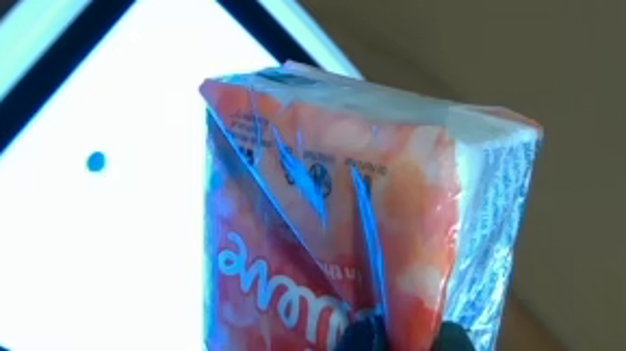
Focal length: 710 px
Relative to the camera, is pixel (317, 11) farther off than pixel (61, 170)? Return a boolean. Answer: True
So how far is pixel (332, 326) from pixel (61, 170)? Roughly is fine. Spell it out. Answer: Six centimetres.
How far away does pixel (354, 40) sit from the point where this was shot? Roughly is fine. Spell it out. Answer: Twenty-seven centimetres.
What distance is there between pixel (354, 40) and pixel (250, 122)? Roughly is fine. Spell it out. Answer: Seventeen centimetres.
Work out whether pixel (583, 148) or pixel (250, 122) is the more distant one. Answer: Pixel (583, 148).
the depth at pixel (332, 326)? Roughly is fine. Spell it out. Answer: Ten centimetres.
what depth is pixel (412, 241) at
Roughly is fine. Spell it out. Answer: Nine centimetres.
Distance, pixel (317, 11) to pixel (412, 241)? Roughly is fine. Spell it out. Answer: Nineteen centimetres.
